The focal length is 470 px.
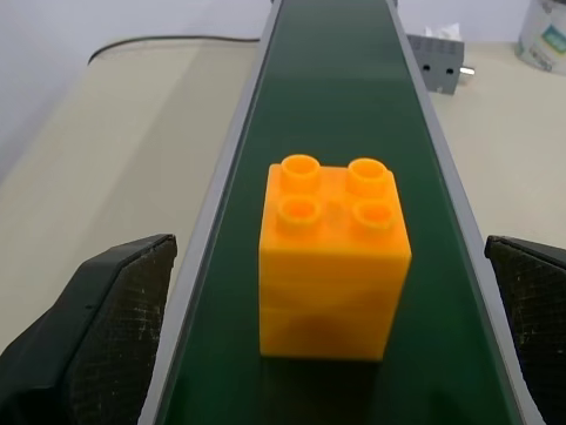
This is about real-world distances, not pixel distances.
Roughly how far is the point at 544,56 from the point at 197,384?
1.569 ft

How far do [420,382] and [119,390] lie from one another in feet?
0.23

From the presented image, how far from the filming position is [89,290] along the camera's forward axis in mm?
70

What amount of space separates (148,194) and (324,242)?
22.7cm

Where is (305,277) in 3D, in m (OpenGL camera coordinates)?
(0.005, -0.013, -0.093)

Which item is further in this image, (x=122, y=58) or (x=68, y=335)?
(x=122, y=58)

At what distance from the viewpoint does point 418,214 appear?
0.16m

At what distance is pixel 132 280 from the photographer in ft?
0.26

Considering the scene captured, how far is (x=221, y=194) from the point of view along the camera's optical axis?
6.42 inches

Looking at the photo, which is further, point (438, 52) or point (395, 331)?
point (438, 52)

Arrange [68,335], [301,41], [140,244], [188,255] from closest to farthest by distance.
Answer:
[68,335], [140,244], [188,255], [301,41]

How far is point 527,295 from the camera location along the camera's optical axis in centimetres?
8.5

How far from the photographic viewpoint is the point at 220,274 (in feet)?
0.44

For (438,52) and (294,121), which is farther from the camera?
(438,52)

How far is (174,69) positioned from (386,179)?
38.2 centimetres

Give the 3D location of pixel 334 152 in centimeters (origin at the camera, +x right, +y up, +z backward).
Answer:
(2.0, 2.4, -18.5)

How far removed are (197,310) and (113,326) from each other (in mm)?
55

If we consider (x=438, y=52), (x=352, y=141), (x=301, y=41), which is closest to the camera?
(x=352, y=141)

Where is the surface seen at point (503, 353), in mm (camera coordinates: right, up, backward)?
(54, -35, -113)

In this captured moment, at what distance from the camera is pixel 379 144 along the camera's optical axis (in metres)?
0.19

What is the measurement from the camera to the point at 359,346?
0.10m

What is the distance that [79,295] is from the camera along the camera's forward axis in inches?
2.72

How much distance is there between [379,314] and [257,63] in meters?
0.20
